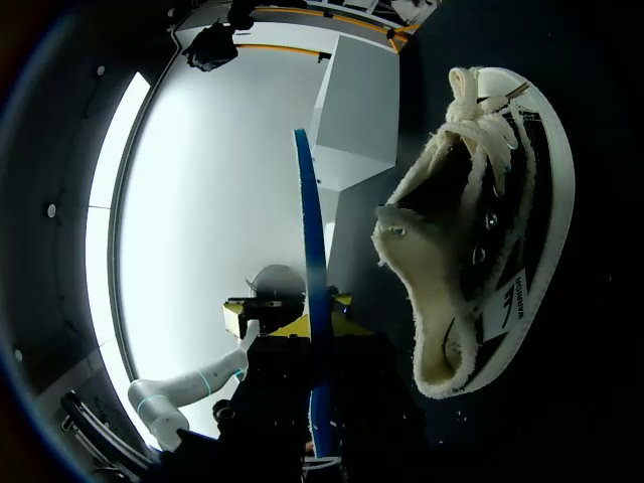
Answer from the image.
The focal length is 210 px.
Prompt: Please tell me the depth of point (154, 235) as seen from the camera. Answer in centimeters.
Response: It's roughly 136 centimeters from the lens.

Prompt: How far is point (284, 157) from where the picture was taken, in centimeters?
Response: Roughly 148 centimeters.

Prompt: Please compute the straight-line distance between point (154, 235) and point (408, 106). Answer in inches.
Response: 74 inches or so.

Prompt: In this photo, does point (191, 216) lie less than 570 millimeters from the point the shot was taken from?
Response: no

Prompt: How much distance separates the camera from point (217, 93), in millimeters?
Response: 1337 millimeters.

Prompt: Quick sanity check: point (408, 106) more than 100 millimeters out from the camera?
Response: yes

